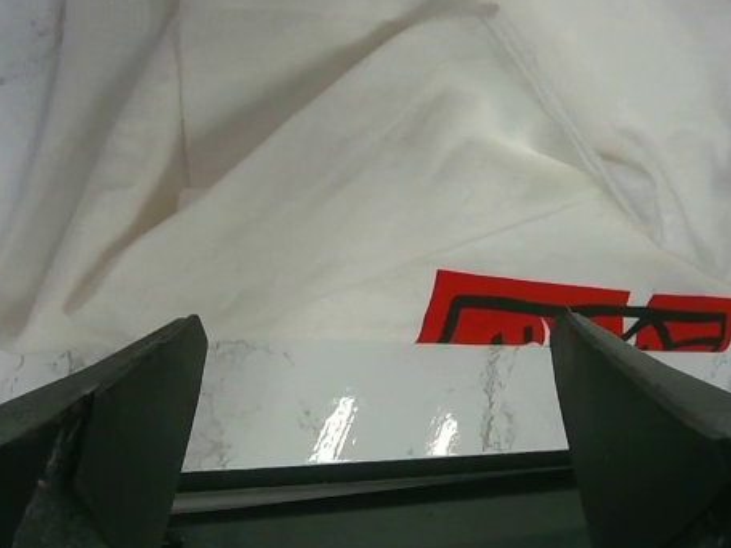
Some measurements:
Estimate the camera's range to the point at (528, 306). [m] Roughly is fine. 0.32
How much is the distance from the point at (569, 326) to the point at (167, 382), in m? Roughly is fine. 0.08
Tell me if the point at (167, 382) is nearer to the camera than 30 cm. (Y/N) Y
